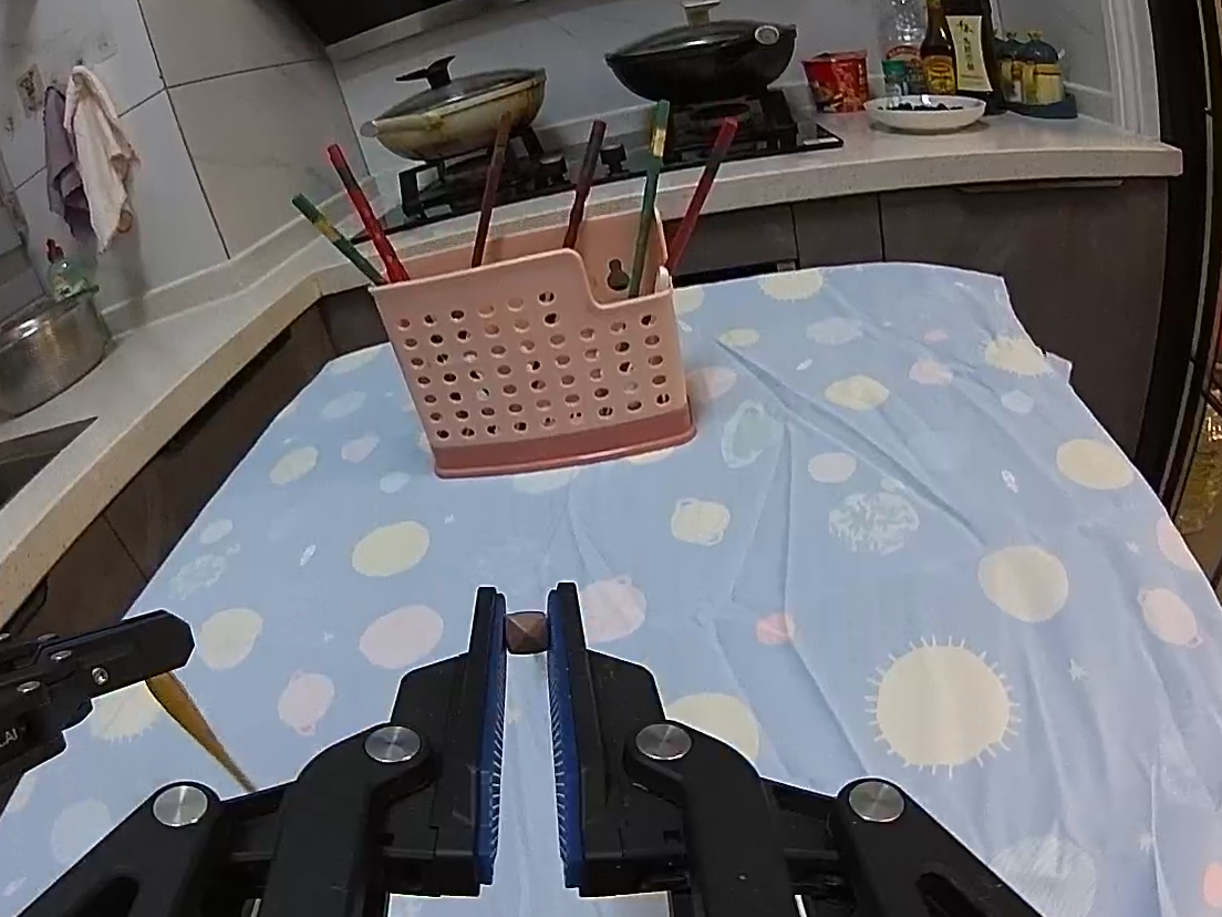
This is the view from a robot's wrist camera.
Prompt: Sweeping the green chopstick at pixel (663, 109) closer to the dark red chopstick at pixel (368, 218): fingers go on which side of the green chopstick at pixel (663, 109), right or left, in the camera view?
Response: right

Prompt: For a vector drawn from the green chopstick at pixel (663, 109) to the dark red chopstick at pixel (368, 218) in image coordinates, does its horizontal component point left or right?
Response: left

